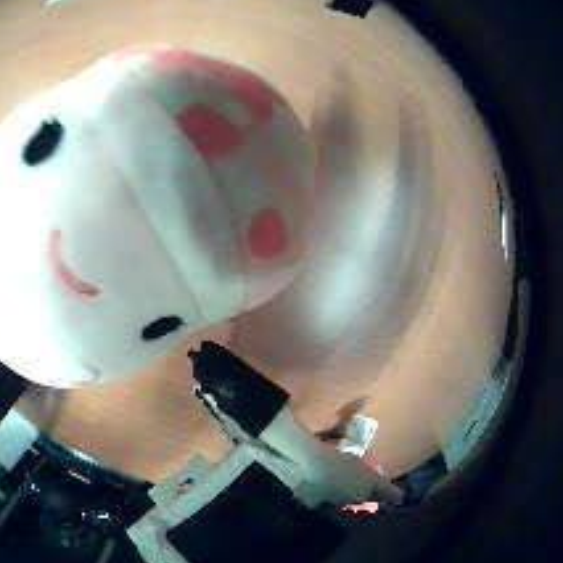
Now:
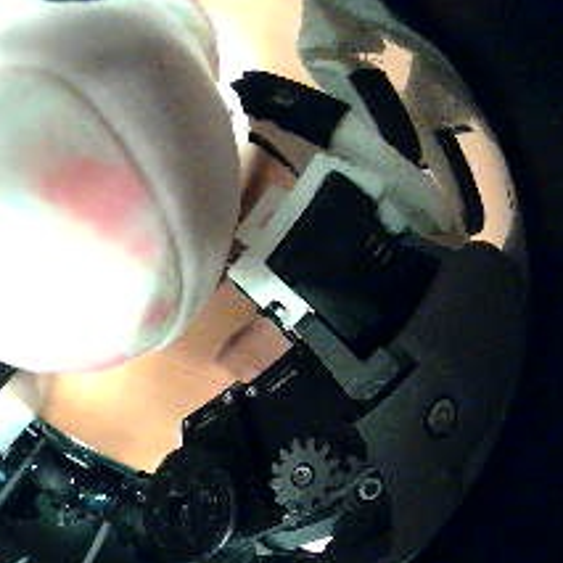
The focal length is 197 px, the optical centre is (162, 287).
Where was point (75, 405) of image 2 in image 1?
[80, 422]
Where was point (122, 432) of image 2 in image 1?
[126, 445]
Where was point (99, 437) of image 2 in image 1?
[103, 451]
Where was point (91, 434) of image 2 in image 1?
[95, 449]
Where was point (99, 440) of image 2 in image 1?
[103, 454]
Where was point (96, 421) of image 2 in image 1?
[101, 436]
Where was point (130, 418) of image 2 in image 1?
[133, 432]
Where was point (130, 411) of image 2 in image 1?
[133, 425]
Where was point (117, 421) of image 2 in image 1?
[121, 435]
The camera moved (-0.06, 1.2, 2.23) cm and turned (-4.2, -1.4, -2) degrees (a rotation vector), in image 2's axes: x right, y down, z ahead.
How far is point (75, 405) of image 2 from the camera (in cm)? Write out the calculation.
Same point in image 1: (80, 422)
Lens distortion: too large to triangulate
Depth by eye ≈ 19.8 cm
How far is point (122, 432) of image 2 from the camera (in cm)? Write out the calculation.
Same point in image 1: (126, 445)
Lens distortion: too large to triangulate
Depth by eye ≈ 19.4 cm
